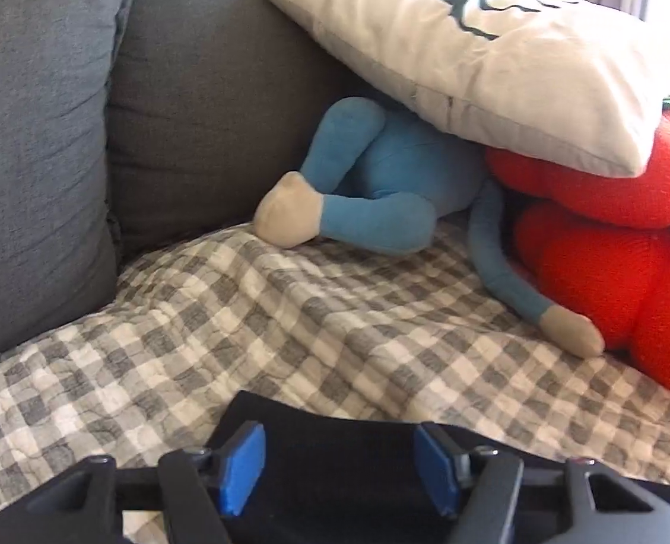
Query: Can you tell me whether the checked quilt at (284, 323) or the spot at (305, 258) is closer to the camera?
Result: The checked quilt at (284, 323).
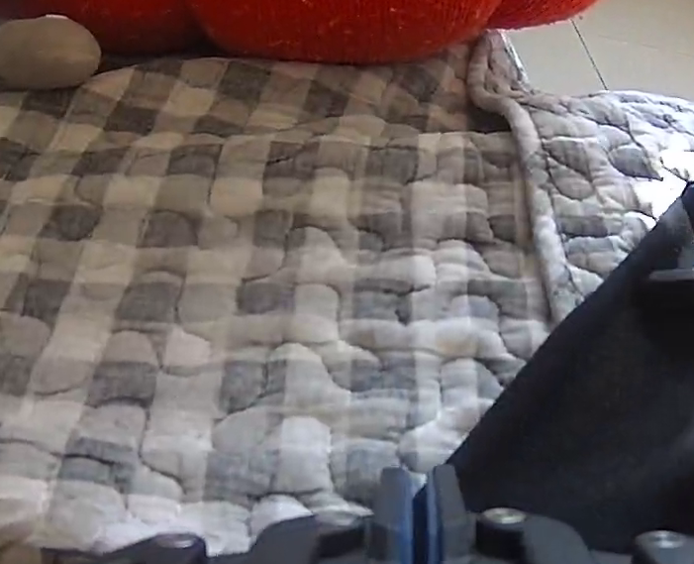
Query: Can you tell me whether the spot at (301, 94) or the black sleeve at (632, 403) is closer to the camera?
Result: The black sleeve at (632, 403).
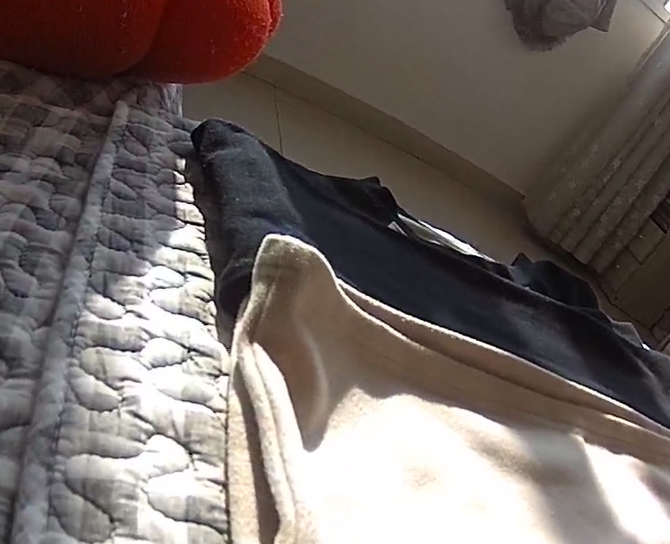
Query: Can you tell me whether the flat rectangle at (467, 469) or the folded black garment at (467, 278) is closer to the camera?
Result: The flat rectangle.
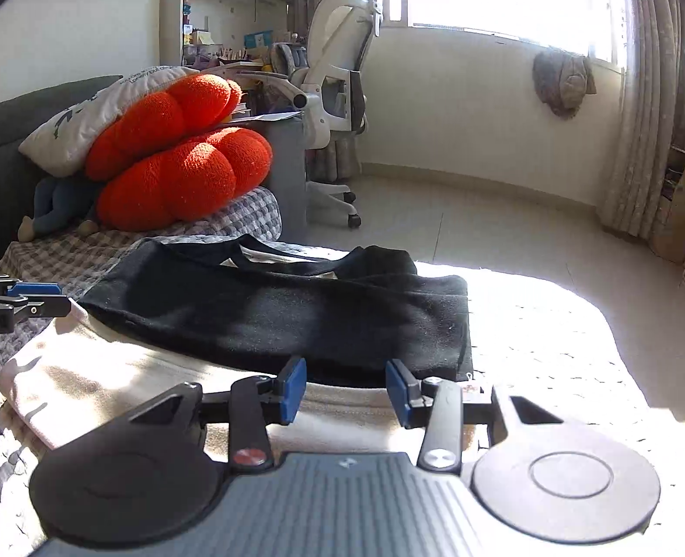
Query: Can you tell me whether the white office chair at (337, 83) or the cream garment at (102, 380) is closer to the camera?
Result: The cream garment.
